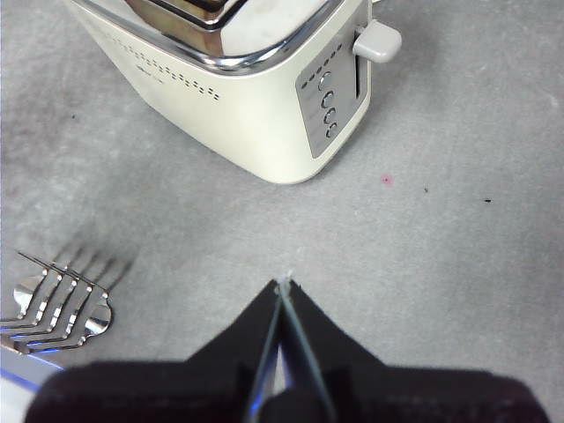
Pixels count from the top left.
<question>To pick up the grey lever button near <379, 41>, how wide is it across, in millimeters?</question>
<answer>29 mm</answer>
